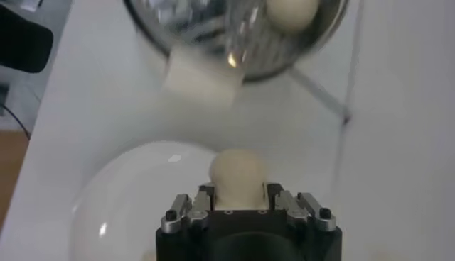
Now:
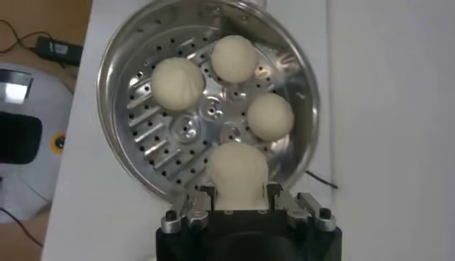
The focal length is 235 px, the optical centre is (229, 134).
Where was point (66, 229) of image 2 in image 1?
[60, 98]
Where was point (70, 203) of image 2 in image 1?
[65, 72]
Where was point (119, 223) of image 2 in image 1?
[116, 103]
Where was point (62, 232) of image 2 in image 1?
[55, 101]
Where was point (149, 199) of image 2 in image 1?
[151, 85]
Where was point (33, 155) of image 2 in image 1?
[40, 65]
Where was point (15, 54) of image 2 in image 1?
out of view
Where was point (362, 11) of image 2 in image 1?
out of view
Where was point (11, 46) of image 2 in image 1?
out of view
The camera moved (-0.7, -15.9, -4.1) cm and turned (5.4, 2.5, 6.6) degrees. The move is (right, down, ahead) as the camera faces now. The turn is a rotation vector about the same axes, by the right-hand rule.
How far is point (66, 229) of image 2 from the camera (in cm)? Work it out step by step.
Same point in image 1: (60, 98)
Lens distortion: small
Corrected for the turn = (60, 98) rotated by (-5.4, -2.5, -6.6) degrees = (43, 140)
Shift in y = 140 - 229 = -89 px
Pixels from centre = 140 - 134 = 6 px
Depth = (focal length * move down - pixels from centre * move ahead) / shift = (235 * (-15.9) - 6 * (-4.1)) / (-89) = (-3736.5 - (-24.6)) / (-89) = -3711.9 / (-89) = 41.7 cm
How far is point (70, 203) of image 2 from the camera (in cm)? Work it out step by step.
Same point in image 1: (65, 72)
Lens distortion: small
Corrected for the turn = (65, 72) rotated by (-5.4, -2.5, -6.6) degrees = (47, 113)
Shift in y = 113 - 203 = -90 px
Pixels from centre = 113 - 134 = -21 px
Depth = (focal length * move down - pixels from centre * move ahead) / shift = (235 * (-15.9) - (-21) * (-4.1)) / (-90) = (-3736.5 - 86.1) / (-90) = -3822.6 / (-90) = 42.5 cm
